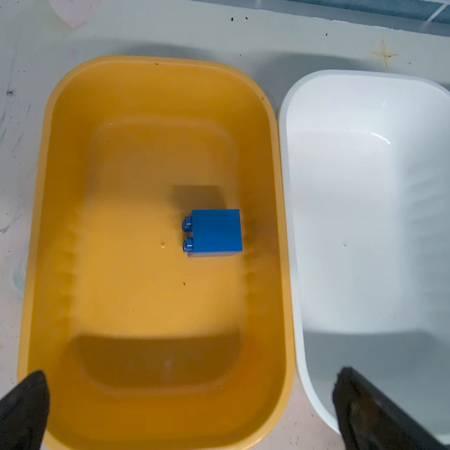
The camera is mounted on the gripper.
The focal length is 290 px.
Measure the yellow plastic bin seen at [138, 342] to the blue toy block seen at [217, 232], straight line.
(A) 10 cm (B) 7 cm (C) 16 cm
(A) 10 cm
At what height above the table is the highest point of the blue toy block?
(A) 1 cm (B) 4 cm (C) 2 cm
(B) 4 cm
